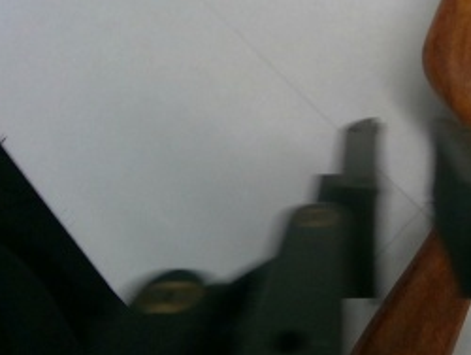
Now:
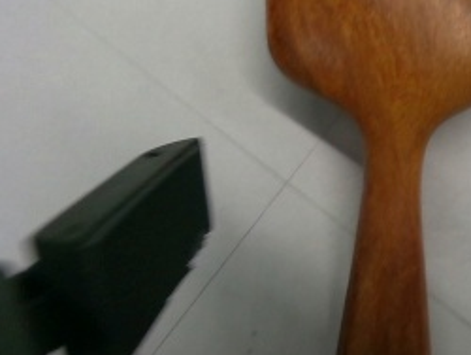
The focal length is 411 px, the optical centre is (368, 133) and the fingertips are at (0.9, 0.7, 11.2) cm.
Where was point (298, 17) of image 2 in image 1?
[461, 35]
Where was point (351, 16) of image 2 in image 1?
out of view
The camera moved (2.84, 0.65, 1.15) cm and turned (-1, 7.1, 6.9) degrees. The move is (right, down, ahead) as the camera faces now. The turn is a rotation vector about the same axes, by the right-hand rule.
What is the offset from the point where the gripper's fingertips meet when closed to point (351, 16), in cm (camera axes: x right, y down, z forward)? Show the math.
In image 1: out of view, so can't triangulate
Depth: about 10.2 cm
Right of the camera = (x - centre x) * depth / focal length = (351 - 368) * 10.2 / 411 = -0.4 cm
Down from the camera = (y - centre y) * depth / focal length = (16 - 133) * 10.2 / 411 = -2.9 cm
Offset = (right, down, depth) - fingertips = (-0.4, -2.9, 10.2) - (0.9, 0.7, 11.2) = (-1.3, -3.6, -1.0) cm
Would the fingertips close on that exact spot? no
